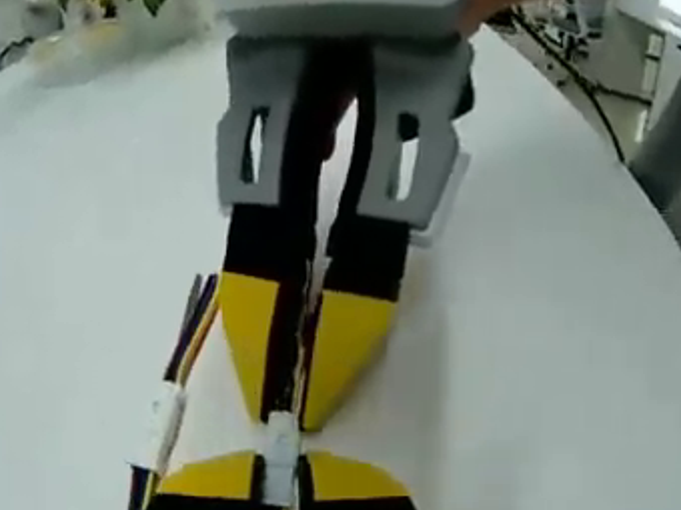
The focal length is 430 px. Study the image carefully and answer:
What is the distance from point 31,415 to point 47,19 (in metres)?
1.500

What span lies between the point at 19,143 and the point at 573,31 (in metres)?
3.783

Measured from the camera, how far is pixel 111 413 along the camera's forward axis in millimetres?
135

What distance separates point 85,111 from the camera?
1.289 feet

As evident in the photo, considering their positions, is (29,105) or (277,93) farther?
(29,105)

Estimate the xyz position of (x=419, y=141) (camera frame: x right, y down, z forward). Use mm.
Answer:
(25, -35, 125)

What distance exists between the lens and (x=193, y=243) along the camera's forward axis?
21.1 cm

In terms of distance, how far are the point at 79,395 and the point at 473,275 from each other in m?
0.182

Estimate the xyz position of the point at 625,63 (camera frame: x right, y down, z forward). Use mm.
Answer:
(2545, -1633, 2769)

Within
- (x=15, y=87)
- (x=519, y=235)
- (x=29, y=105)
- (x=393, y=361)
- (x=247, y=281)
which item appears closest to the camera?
(x=247, y=281)

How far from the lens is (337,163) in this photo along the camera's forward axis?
0.892 feet

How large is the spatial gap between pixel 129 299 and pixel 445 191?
148 millimetres

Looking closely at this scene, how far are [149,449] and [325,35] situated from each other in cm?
15.3

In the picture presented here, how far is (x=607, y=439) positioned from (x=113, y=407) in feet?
0.624

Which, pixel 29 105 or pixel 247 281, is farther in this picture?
pixel 29 105

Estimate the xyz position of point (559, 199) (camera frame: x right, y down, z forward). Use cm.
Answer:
(14.2, -3.5, 24.4)

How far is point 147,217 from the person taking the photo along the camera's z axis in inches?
9.04

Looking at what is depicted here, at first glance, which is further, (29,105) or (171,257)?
(29,105)

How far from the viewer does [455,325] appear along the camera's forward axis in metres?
0.171

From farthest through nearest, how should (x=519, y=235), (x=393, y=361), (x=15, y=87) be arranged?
(x=15, y=87) > (x=519, y=235) > (x=393, y=361)

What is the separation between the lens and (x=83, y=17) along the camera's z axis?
1.949 feet

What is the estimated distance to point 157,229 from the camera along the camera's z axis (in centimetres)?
22.1

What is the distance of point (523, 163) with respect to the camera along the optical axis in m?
0.276
